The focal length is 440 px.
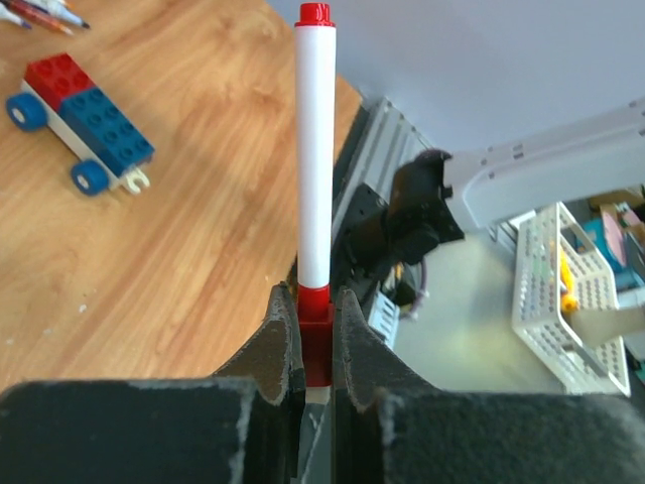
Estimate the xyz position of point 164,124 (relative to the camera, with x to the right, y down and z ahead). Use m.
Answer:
(-0.150, -0.112, 0.414)

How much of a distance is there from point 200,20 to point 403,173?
0.970ft

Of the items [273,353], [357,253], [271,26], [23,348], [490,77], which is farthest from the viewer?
[490,77]

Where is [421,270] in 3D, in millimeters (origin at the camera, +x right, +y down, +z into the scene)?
(134, 39, 586)

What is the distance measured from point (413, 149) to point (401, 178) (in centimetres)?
28.0

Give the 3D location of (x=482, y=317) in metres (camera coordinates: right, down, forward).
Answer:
(0.240, 0.113, 0.650)

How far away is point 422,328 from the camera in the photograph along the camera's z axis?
55.0cm

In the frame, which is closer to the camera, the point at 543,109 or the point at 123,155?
the point at 123,155

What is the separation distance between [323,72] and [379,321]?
42.6cm

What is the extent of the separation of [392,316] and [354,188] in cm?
17.0

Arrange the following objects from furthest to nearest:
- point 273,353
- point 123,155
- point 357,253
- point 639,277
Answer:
point 639,277 → point 357,253 → point 123,155 → point 273,353

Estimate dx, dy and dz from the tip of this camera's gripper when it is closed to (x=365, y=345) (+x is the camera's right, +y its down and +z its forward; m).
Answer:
(0.010, 0.004, -0.055)

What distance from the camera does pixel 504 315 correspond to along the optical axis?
693 millimetres

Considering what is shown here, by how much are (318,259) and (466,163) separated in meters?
0.323

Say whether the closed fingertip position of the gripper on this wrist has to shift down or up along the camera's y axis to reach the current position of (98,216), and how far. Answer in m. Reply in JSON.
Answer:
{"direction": "up", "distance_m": 0.039}

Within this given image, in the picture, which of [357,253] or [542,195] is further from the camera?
[357,253]

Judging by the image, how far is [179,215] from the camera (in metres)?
0.389

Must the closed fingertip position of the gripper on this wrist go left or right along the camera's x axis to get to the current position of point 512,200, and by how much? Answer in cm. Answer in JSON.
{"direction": "right", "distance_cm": 16.6}

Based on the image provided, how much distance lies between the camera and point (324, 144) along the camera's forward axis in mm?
106

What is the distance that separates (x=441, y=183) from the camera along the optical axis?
406 mm

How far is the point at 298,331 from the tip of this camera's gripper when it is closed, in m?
0.044

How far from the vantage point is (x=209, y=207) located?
0.412 metres

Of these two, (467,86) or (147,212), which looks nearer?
(147,212)

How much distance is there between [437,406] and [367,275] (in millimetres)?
465

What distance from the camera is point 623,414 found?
0.110 feet

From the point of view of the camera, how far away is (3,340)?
27.4 centimetres

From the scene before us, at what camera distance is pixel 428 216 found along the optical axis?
0.406 meters
